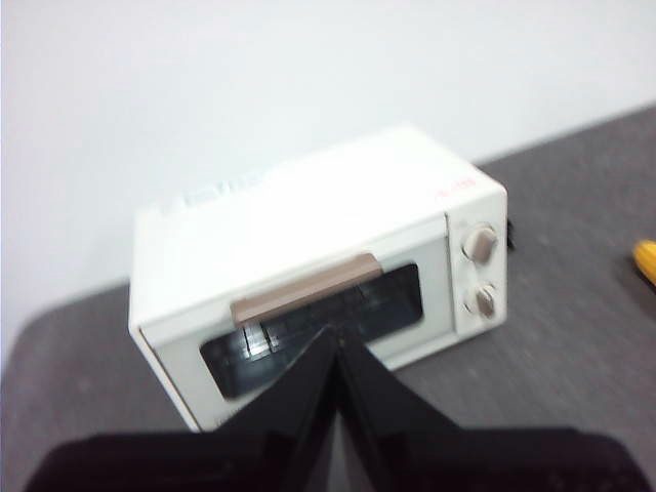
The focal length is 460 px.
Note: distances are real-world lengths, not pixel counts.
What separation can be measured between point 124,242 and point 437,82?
594 millimetres

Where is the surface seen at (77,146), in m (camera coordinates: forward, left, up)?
(0.688, 0.379, 0.148)

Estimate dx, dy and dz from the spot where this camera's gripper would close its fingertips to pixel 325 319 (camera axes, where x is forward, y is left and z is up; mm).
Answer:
(358, 12, -46)

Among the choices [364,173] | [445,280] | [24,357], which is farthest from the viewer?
[24,357]

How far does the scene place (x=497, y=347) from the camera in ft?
1.80

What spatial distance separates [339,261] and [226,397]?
0.607 ft

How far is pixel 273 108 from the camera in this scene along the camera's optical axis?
2.432 feet

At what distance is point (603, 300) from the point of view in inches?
22.50

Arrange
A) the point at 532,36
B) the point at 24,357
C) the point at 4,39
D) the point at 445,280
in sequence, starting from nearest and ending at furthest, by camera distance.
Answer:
1. the point at 445,280
2. the point at 4,39
3. the point at 24,357
4. the point at 532,36

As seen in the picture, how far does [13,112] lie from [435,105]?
0.65 meters

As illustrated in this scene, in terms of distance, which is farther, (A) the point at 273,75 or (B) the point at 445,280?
(A) the point at 273,75

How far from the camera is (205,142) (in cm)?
74.1

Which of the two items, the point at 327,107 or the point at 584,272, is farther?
the point at 327,107

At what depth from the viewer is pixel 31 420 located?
59.7 cm

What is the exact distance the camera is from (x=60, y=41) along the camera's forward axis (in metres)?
0.62

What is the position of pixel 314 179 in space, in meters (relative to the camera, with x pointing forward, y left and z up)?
(0.534, 0.025, 0.077)

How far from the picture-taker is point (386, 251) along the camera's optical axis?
434 millimetres

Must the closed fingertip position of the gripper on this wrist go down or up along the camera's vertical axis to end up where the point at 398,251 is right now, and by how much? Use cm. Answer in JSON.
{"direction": "up", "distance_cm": 2.5}

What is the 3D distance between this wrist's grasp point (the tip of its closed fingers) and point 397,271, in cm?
33.8

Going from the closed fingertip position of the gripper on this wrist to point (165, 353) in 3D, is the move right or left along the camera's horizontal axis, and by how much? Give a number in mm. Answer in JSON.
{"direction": "left", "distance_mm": 152}

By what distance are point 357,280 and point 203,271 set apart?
143 millimetres

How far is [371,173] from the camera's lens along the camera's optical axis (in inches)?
20.36

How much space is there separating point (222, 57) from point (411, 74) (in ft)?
1.00

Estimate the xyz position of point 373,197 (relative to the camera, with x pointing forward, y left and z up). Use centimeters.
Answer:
(47.5, -3.9, 5.1)

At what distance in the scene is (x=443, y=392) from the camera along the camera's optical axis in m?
0.52

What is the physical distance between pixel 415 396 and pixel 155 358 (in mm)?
370

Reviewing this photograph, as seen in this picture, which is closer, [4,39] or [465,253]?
[465,253]
